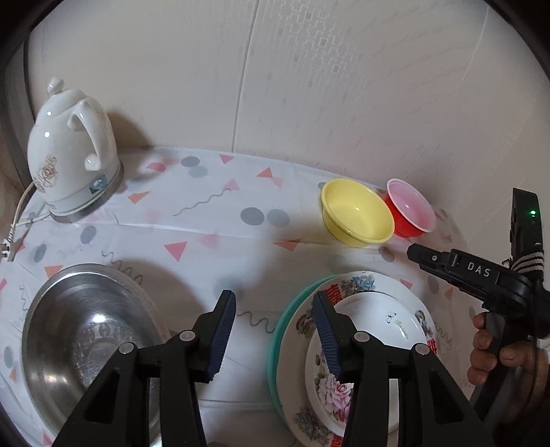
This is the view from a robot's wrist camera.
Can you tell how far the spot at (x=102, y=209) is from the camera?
0.224 m
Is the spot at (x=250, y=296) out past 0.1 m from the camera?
yes
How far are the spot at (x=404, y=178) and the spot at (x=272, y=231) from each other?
0.373 m
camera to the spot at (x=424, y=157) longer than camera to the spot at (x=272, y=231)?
yes
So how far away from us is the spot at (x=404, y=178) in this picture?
0.414 m
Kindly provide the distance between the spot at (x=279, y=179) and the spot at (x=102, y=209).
0.276 m
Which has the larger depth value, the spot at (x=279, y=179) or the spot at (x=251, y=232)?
the spot at (x=279, y=179)
